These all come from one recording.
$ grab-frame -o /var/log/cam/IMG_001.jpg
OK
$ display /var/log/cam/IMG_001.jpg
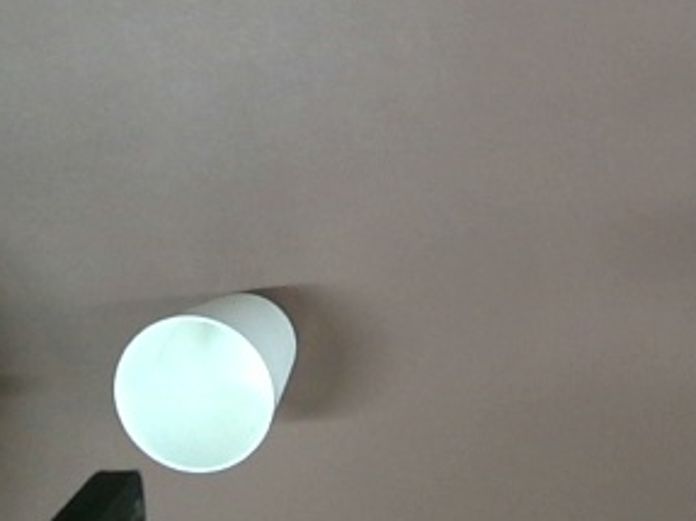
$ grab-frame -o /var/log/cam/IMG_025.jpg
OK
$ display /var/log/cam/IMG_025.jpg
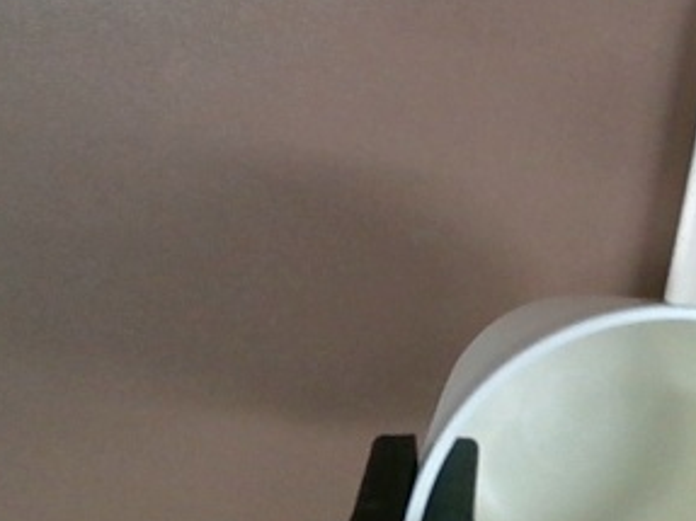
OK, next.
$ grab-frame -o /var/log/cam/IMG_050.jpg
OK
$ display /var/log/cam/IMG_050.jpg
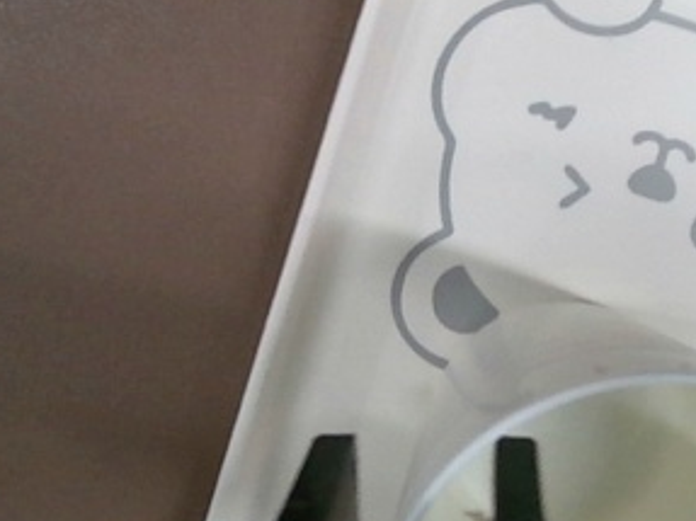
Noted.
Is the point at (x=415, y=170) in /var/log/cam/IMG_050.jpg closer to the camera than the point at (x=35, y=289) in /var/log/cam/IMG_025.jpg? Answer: Yes
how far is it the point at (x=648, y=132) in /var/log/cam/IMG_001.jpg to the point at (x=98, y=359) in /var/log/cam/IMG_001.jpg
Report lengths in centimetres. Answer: 33.2
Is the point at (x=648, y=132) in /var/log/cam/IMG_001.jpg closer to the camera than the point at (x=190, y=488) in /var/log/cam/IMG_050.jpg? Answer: No
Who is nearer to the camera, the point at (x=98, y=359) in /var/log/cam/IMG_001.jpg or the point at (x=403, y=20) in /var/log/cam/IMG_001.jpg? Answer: point at (x=403, y=20) in /var/log/cam/IMG_001.jpg
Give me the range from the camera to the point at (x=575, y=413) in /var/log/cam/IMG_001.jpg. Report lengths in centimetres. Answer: 51.3
